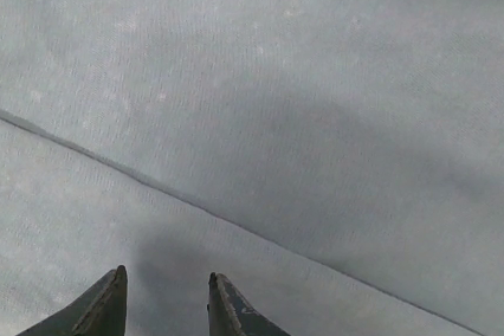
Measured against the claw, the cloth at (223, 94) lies right.
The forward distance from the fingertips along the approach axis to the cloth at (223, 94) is 2.1 in.
